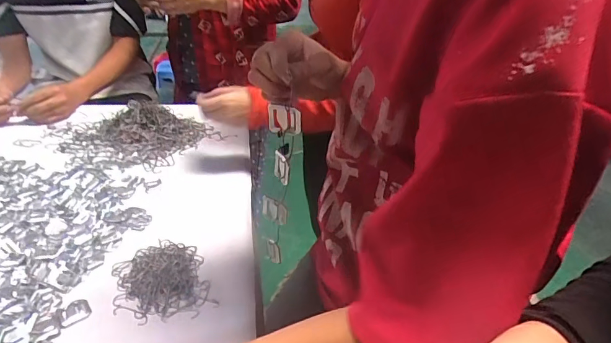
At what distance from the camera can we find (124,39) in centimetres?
103.6

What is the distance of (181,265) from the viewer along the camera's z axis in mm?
544

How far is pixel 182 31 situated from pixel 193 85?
0.15 m

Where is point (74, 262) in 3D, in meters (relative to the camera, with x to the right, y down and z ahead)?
(-0.305, 0.121, 0.542)

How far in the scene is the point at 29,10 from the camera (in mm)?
981

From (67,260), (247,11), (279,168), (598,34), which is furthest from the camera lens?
(247,11)

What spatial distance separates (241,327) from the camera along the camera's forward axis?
47.7 cm

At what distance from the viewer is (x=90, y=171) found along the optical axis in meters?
0.72

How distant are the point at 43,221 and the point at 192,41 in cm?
62.1

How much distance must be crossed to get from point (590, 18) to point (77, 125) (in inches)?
35.52

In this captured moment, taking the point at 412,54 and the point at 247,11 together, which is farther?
the point at 247,11

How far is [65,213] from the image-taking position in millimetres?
626

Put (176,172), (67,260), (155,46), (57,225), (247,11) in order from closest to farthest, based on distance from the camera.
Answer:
(67,260) → (57,225) → (176,172) → (247,11) → (155,46)

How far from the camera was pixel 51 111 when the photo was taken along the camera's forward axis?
838mm

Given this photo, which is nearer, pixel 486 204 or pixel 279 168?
pixel 486 204

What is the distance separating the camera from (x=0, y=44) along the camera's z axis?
99.4 cm

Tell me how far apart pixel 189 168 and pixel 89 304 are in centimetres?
32.1

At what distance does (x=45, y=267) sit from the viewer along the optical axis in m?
0.53

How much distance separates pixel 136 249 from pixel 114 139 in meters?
0.31

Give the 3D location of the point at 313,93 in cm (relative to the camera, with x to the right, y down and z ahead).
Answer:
(0.8, -8.7, 46.9)

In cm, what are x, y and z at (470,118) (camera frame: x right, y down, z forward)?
(9.2, -3.0, 23.7)

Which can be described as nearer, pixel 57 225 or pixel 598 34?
pixel 598 34
